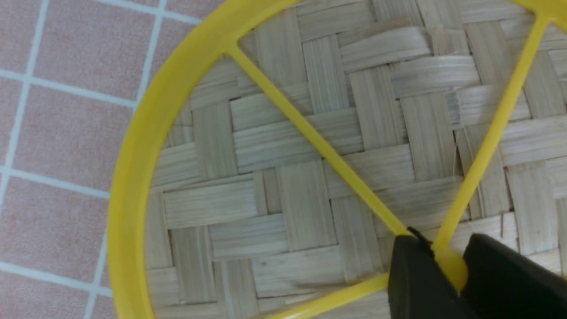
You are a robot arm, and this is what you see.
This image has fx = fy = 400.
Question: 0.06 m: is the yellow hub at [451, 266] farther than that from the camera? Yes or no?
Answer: Yes.

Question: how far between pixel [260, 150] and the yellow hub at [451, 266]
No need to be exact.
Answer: 0.07 m.

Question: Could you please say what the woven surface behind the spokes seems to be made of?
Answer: It seems to be made of flat strips of a natural plant material, such as bamboo.

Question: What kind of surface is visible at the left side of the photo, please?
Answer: A pinkish tiled surface

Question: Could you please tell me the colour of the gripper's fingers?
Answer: Black

